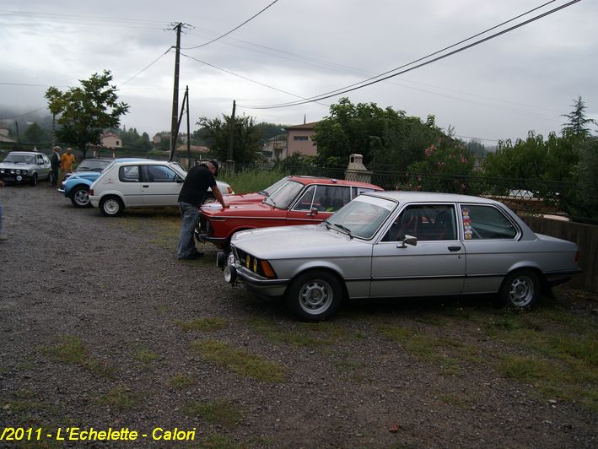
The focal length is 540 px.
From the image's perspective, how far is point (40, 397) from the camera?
416 cm

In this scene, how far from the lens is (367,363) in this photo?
526 centimetres

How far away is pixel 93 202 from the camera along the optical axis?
49.0ft

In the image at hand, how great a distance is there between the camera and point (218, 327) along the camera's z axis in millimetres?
6043

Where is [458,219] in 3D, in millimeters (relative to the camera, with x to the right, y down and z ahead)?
(2059, -60, 7020)

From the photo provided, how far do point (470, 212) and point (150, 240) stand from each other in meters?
6.96

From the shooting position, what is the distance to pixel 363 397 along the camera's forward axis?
4506mm

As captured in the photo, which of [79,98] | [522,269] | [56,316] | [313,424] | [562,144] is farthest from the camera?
[79,98]

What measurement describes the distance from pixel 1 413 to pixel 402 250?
175 inches

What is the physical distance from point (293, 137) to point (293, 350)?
7368cm

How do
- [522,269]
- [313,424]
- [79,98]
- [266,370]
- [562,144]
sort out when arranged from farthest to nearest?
[79,98] > [562,144] > [522,269] > [266,370] > [313,424]

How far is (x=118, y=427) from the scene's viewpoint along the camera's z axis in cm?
381

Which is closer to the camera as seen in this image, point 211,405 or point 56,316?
point 211,405

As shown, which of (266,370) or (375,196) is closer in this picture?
(266,370)

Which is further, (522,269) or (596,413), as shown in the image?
(522,269)

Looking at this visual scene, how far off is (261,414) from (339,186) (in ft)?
19.3

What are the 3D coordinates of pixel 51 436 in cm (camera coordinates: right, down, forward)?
(-166, 142, 363)

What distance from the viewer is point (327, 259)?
20.5ft

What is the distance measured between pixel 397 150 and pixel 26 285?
17.3 metres

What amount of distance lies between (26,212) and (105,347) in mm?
11491

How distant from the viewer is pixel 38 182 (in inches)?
1012

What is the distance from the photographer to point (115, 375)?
463cm

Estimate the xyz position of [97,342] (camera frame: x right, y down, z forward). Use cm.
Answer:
(-199, 116, 536)
